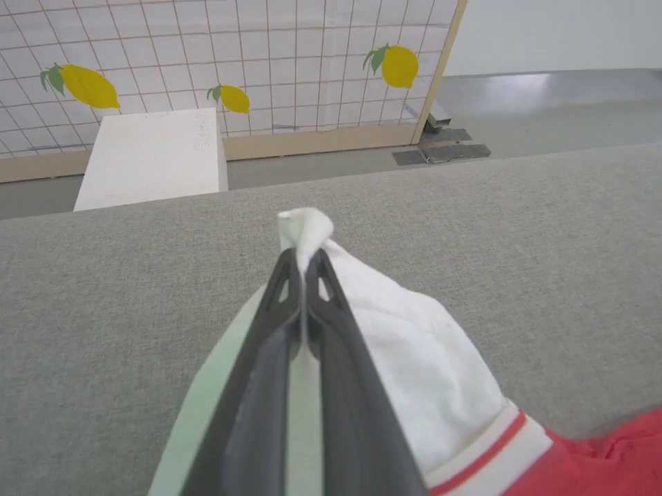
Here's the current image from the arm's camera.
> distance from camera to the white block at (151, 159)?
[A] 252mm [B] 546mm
B
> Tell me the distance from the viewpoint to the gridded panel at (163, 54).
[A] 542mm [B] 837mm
A
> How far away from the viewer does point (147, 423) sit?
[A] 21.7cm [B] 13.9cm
B
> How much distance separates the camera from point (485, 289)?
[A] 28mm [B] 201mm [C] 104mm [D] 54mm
B
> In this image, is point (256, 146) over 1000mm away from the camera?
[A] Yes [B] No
B
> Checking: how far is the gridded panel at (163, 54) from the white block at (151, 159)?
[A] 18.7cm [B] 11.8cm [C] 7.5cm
A
